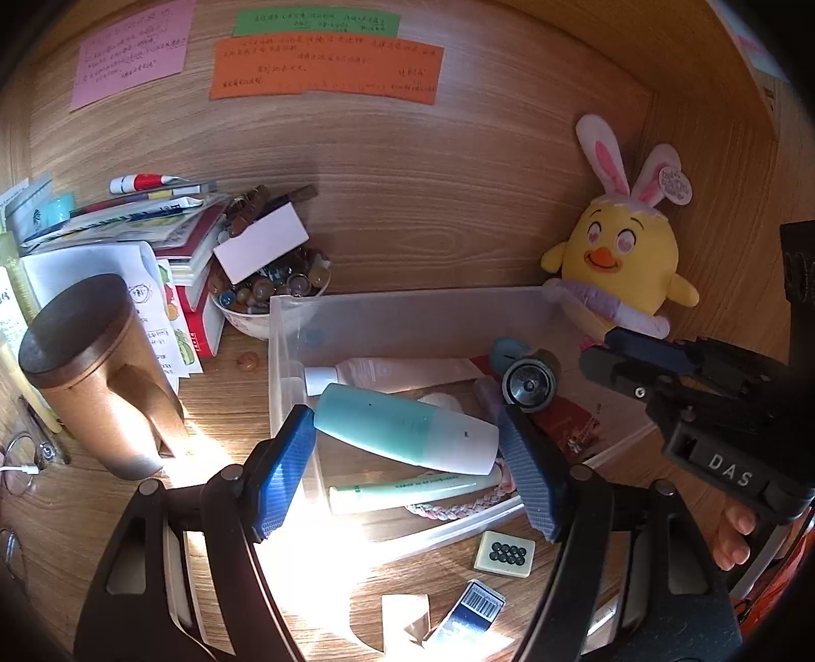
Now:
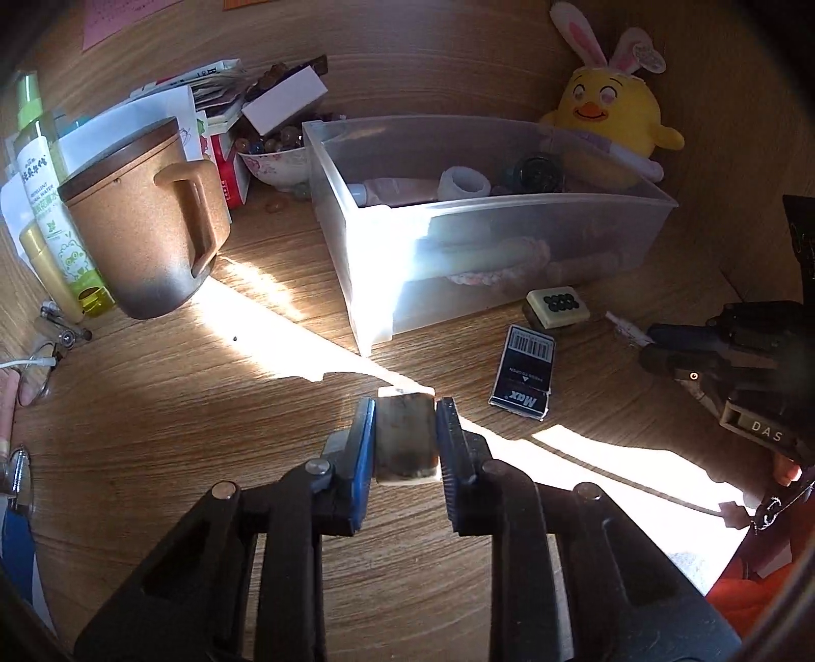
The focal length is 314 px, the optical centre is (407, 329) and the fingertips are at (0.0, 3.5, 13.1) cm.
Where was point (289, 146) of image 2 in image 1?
[261, 304]
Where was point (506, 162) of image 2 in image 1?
[501, 334]
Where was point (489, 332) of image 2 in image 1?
[437, 568]
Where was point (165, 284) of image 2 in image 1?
[134, 464]
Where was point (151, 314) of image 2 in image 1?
[123, 477]
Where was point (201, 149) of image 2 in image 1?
[166, 301]
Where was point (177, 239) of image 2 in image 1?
[140, 431]
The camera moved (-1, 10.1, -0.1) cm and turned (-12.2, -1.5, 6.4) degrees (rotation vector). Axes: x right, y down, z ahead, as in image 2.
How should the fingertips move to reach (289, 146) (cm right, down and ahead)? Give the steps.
In image 1: (261, 304)
Lens distortion: too large to triangulate
Depth ≈ 21.5 cm
Right of the camera ≈ -9.9 cm
Down from the camera ≈ -15.2 cm
From the fingertips = (right, down, depth) - fingertips = (-9.9, -15.2, 21.5) - (0.0, 3.5, 13.1) = (-9.9, -18.7, 8.4) cm
Is that point where the fingertips would close? no
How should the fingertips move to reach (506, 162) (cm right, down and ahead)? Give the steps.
In image 1: (501, 334)
Lens distortion: too large to triangulate
Depth ≈ 27.1 cm
Right of the camera ≈ 9.8 cm
Down from the camera ≈ -16.8 cm
From the fingertips = (right, down, depth) - fingertips = (9.8, -16.8, 27.1) - (0.0, 3.5, 13.1) = (9.8, -20.3, 14.0) cm
Is that point where the fingertips would close? no
